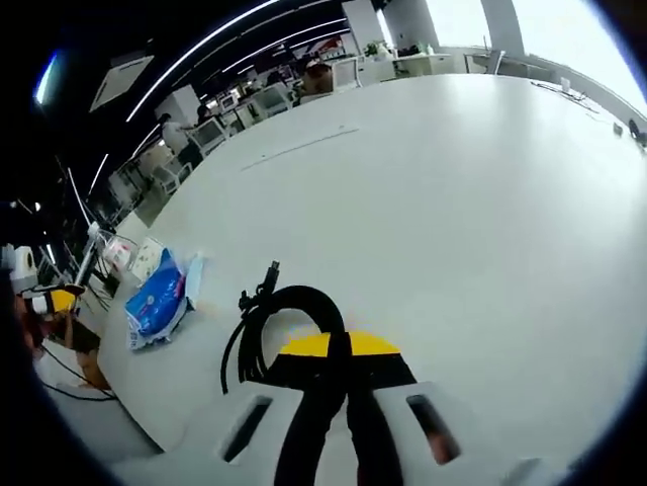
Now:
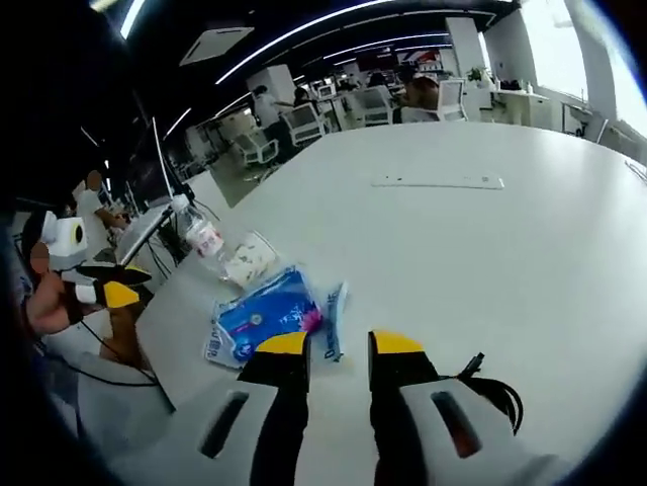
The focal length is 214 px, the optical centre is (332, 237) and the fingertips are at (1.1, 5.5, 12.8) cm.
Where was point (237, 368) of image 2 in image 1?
[144, 345]
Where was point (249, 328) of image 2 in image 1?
[147, 309]
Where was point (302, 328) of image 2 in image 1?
[175, 293]
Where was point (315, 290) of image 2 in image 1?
[184, 262]
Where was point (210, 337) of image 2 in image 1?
[129, 330]
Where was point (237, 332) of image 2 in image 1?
[140, 315]
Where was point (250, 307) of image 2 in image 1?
[145, 291]
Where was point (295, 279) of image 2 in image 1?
[166, 257]
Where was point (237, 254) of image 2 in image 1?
[137, 257]
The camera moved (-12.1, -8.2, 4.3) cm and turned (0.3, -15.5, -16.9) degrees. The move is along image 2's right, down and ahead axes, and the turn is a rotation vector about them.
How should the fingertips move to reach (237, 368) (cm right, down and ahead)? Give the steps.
Same point in image 1: (144, 345)
Lens distortion: too large to triangulate
Depth ≈ 21.0 cm
Right of the camera ≈ -11.9 cm
Down from the camera ≈ 16.2 cm
From the fingertips = (right, down, depth) - fingertips = (-11.9, 16.2, 21.0) - (1.1, 5.5, 12.8) = (-13.0, 10.7, 8.2) cm
If I closed now, would that point be between the fingertips? no
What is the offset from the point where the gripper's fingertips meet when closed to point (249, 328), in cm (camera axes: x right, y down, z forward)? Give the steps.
Same point in image 1: (147, 309)
Lens distortion: too large to triangulate
Depth ≈ 23.6 cm
Right of the camera ≈ -10.4 cm
Down from the camera ≈ 11.4 cm
From the fingertips = (right, down, depth) - fingertips = (-10.4, 11.4, 23.6) - (1.1, 5.5, 12.8) = (-11.5, 5.9, 10.8) cm
If I closed now, would that point be between the fingertips? no
